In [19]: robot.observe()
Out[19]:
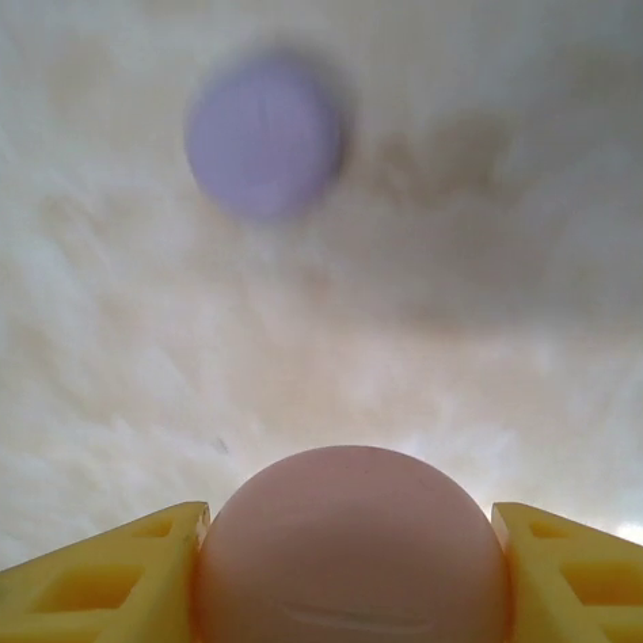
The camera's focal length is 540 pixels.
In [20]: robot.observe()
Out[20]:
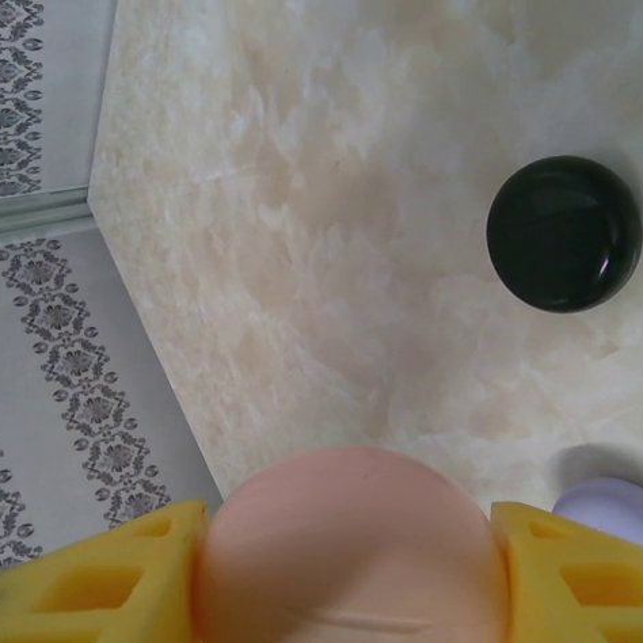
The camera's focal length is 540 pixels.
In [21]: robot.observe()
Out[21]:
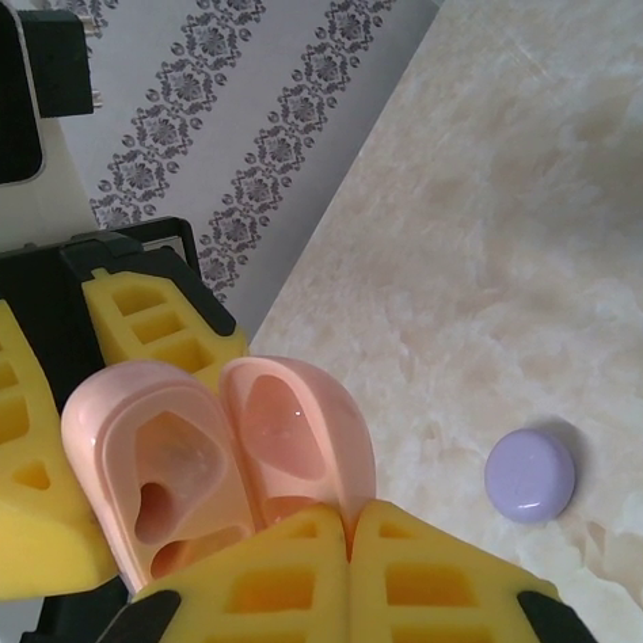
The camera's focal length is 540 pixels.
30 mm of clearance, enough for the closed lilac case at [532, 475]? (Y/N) N
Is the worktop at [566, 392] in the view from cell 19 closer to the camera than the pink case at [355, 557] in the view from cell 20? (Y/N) N
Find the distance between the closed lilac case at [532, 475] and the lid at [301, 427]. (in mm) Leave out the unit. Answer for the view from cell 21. 215
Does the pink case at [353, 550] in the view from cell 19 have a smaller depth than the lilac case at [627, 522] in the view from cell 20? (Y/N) Y
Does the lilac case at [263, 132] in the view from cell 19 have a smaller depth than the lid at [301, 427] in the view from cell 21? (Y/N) N
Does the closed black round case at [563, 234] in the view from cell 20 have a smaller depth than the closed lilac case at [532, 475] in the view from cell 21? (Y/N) Y
